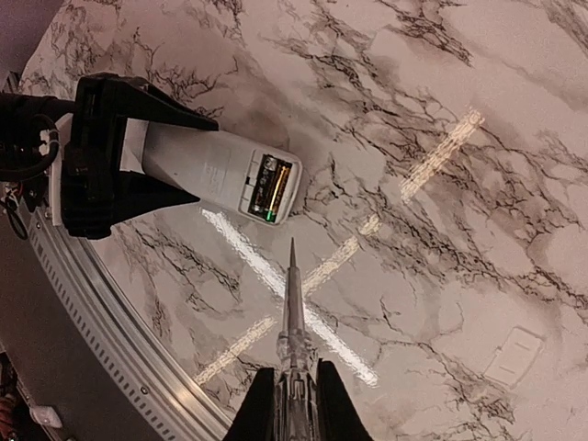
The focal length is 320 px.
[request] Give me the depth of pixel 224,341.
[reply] 27.3 cm
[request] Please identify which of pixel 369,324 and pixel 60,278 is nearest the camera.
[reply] pixel 369,324
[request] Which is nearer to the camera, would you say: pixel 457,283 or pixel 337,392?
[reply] pixel 337,392
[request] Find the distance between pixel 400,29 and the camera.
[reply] 20.8 cm
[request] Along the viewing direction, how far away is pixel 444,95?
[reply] 20.3 cm
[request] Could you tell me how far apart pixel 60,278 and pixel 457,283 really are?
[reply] 46.2 cm
